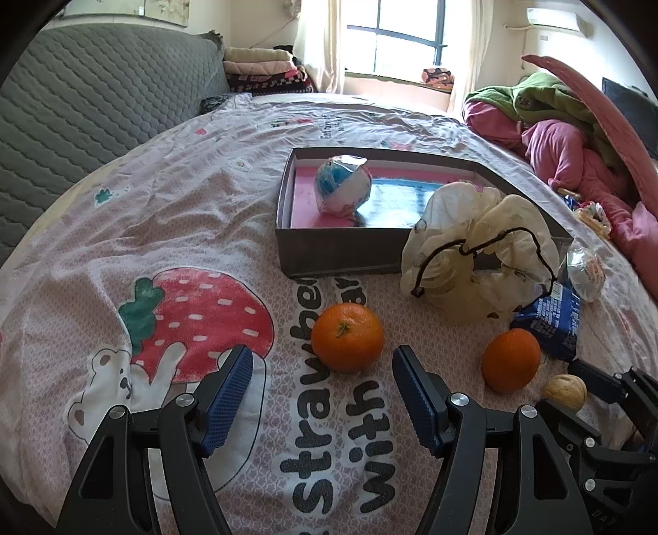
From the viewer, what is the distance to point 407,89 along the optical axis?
7.048 feet

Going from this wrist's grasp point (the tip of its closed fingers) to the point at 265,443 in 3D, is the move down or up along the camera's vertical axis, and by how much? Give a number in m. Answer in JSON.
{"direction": "down", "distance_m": 0.038}

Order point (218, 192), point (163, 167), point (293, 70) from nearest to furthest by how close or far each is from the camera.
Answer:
point (218, 192) → point (163, 167) → point (293, 70)

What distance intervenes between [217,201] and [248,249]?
0.11m

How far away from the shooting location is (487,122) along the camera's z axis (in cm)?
69.6

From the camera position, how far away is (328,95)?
128.7 cm

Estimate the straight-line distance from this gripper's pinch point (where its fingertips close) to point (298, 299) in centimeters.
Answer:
4.0

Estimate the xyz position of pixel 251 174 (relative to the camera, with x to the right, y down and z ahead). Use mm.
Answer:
(-96, -141, 303)

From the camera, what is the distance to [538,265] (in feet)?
0.38

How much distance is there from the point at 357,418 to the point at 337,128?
57.5 cm

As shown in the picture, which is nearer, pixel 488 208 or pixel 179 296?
pixel 488 208

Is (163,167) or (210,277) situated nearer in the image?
(210,277)

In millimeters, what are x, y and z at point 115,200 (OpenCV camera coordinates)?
(-300, -117, 256)

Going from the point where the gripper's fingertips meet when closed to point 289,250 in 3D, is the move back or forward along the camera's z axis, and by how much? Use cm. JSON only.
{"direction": "forward", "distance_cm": 3.3}

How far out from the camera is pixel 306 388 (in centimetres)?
12.0

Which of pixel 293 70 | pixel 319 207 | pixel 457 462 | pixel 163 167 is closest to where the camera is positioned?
pixel 457 462

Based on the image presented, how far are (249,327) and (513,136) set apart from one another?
42.22 inches

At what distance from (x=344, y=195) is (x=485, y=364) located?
0.16 metres

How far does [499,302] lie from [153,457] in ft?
0.70

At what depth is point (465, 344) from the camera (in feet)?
0.45

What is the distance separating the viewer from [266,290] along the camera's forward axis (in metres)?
0.16

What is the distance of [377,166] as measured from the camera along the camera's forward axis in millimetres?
337

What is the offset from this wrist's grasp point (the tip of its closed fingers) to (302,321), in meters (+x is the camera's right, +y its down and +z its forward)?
(-0.013, -0.012, 0.018)

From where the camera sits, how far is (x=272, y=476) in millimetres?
84

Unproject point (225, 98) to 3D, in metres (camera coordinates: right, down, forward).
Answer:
(-0.506, -0.935, 0.971)

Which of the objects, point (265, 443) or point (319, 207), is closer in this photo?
point (265, 443)

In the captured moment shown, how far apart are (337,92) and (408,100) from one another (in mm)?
852
